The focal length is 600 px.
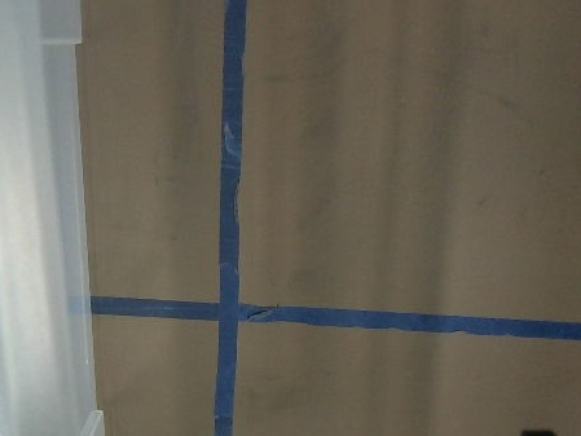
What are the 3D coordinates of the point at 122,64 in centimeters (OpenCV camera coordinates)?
(-7.9, -7.3, 28.5)

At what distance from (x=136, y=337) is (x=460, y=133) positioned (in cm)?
19.7

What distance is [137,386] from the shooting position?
0.328 meters

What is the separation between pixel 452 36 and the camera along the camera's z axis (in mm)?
281

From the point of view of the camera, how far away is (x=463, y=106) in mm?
289

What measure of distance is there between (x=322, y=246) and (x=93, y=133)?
0.413 ft

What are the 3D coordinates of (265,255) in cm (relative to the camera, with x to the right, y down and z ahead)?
(-1.3, 1.9, 30.8)

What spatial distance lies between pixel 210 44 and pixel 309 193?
8.5cm

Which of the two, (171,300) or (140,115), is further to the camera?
(171,300)

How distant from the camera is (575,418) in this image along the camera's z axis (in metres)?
0.330

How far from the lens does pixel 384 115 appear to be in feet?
0.952

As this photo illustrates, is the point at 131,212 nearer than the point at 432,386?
Yes

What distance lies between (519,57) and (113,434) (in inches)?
11.41

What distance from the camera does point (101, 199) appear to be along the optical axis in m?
0.302

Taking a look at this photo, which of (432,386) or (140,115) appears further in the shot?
(432,386)

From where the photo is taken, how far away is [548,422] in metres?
0.331

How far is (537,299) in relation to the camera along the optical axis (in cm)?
31.3

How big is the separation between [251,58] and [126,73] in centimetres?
6.0

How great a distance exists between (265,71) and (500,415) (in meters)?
0.224

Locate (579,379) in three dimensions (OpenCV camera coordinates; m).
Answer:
(0.156, 0.088, 0.324)

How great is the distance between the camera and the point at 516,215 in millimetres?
302
